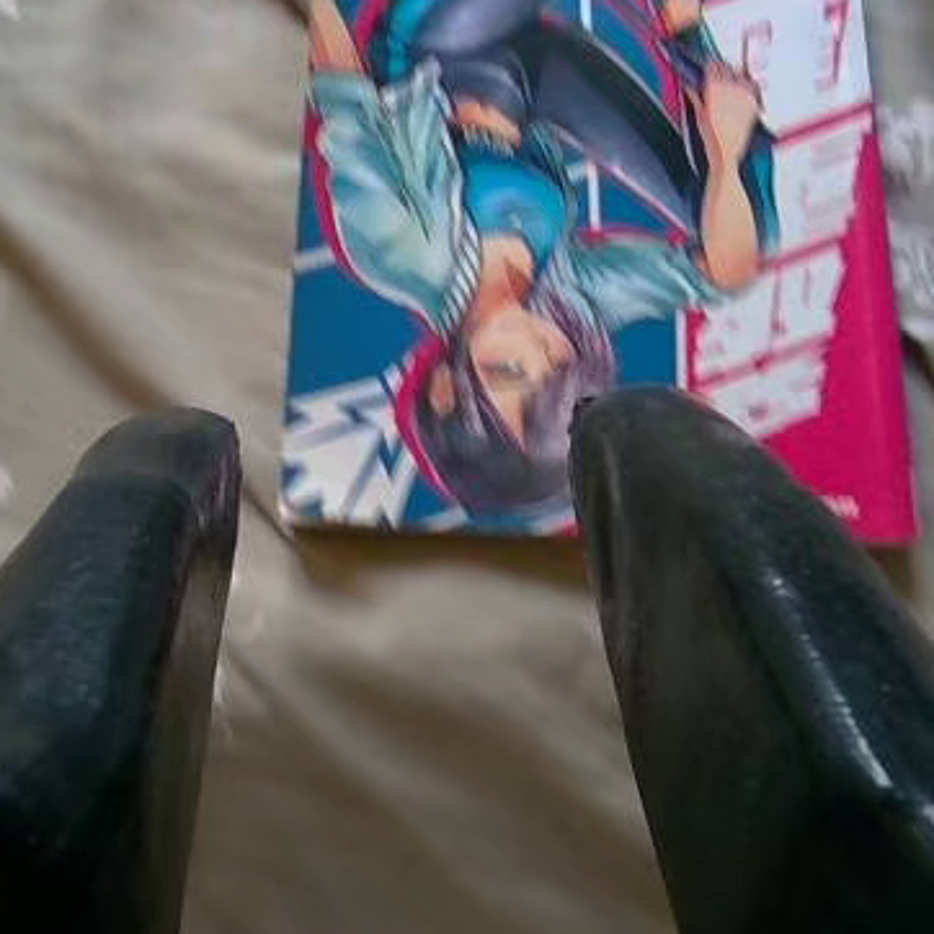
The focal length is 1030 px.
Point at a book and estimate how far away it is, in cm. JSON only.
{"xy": [589, 179], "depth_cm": 27.5}
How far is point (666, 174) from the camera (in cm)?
27.4
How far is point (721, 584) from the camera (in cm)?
6.7
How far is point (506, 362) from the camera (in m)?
0.264
